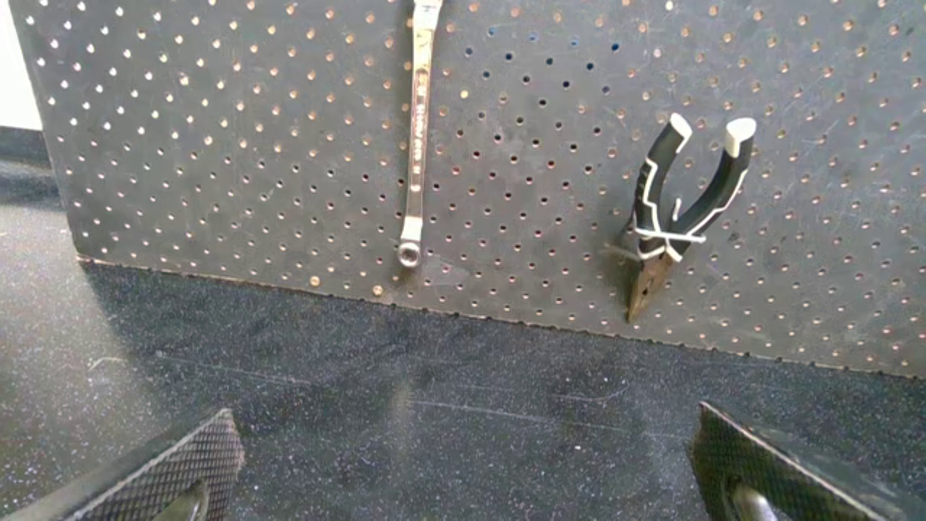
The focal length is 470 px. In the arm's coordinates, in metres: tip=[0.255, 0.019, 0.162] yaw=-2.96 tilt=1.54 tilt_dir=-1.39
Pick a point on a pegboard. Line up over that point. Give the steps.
Pegboard: pixel (226, 116)
Where the gripper would land: below the picture
Error right in the picture ~ -0.179 m
Error up in the picture ~ 0.261 m
Picture right, in the arm's axes = (cos(yaw), sin(yaw)) = (cos(-2.96), sin(-2.96)) = (-0.984, -0.181)
Picture up, in the arm's axes = (-sin(yaw), cos(yaw)) = (0.181, -0.984)
Move = error right * picture right + error up * picture up = -0.179 * (-0.984, -0.181) + 0.261 * (0.181, -0.984) = (0.223, -0.224) m
Target = tip + move = (0.255, 0.019) + (0.223, -0.224) = (0.478, -0.205) m
Length of the move = sqrt(0.223**2 + (-0.224)**2) = 0.316 m
Lined up before moving (within 0.02 m)? 0.316 >= 0.02, so no
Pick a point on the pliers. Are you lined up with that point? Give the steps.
Pliers: pixel (667, 238)
Where the gripper would land: below the picture
Error right in the picture ~ 0.129 m
Error up in the picture ~ 0.211 m
Picture right, in the arm's axes = (cos(yaw), sin(yaw)) = (cos(-2.96), sin(-2.96)) = (-0.984, -0.181)
Picture up, in the arm's axes = (-sin(yaw), cos(yaw)) = (0.181, -0.984)
Move = error right * picture right + error up * picture up = 0.129 * (-0.984, -0.181) + 0.211 * (0.181, -0.984) = (-0.089, -0.231) m
Target = tip + move = (0.255, 0.019) + (-0.089, -0.231) = (0.166, -0.212) m
Length of the move = sqrt((-0.089)**2 + (-0.231)**2) = 0.248 m
Lined up (within 0.02 m)? 0.248 >= 0.02, so no
